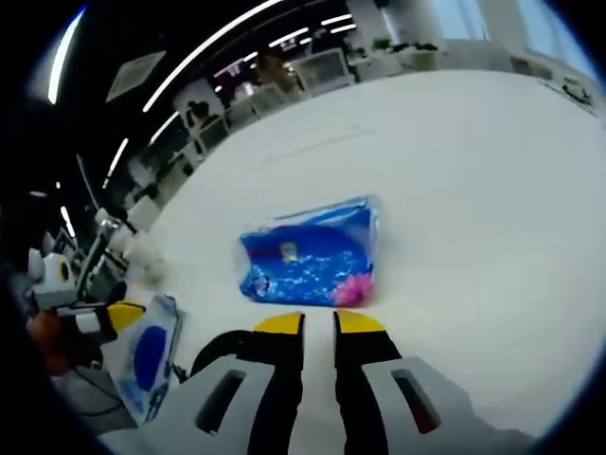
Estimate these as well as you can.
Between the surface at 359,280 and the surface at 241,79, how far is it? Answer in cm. 382.0 cm
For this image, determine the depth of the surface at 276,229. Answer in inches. 7.4 in
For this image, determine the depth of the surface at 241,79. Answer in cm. 269.8 cm
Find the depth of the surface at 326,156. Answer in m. 0.323 m
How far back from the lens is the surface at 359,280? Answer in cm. 14.4 cm
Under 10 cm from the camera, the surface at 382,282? No
